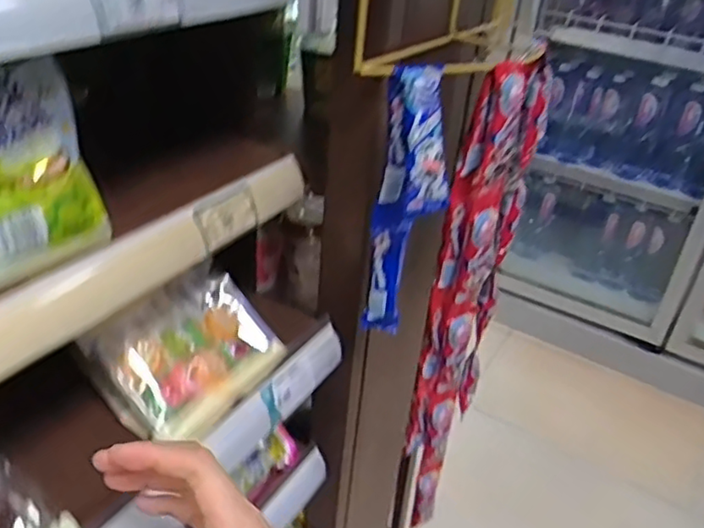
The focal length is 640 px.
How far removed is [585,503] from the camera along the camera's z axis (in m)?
1.57

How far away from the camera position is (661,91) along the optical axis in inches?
69.11

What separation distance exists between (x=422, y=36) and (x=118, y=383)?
1.290 ft

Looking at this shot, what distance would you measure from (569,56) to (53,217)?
1.64 m

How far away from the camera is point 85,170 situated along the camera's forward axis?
41.9 cm

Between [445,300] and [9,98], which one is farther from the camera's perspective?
[445,300]

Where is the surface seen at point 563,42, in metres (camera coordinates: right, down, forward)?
(0.591, -0.619, 1.801)

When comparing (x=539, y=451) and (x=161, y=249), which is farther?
(x=539, y=451)

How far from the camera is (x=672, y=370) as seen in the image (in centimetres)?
182.4

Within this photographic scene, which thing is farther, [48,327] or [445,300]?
[445,300]

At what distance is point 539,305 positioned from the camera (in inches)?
75.88

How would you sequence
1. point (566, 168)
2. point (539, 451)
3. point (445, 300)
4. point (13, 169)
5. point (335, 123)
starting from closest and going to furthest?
1. point (13, 169)
2. point (335, 123)
3. point (445, 300)
4. point (539, 451)
5. point (566, 168)

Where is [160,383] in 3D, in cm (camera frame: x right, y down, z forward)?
(-15.7, 9.8, 52.5)

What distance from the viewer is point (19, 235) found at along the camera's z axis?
388 mm

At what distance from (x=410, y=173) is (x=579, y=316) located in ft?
5.11

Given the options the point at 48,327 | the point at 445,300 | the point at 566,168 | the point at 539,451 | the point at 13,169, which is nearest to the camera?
the point at 13,169

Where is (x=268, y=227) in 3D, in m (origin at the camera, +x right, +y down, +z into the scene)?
(-0.104, -0.046, 0.805)

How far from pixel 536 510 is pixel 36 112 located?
5.039 ft

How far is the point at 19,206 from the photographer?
0.39 m

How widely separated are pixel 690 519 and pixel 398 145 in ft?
4.72

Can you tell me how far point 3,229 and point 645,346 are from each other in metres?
1.82

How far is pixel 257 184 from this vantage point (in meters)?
0.54

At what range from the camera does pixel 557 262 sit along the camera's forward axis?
6.529 feet
